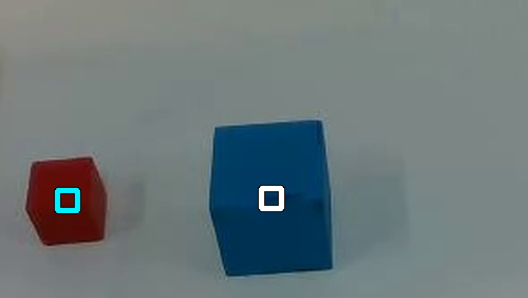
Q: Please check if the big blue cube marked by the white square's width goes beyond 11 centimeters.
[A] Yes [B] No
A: B
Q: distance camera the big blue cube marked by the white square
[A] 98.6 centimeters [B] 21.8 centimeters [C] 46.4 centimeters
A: C
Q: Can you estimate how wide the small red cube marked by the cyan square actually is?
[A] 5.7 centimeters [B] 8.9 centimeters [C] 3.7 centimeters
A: C
